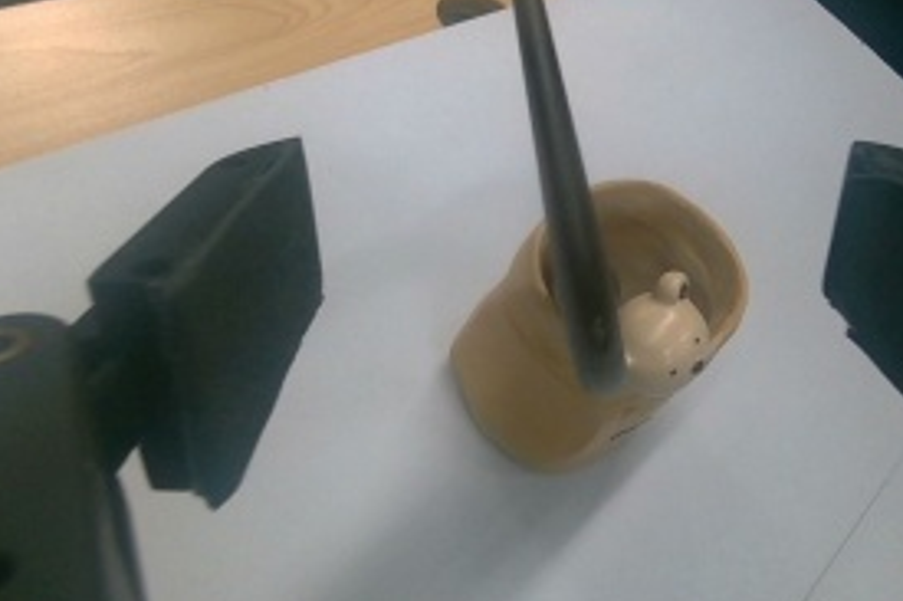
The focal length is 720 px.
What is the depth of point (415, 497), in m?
0.24
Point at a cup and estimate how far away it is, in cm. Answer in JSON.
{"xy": [556, 385], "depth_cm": 21.4}
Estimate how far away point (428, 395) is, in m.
0.26
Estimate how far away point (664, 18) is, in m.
0.44
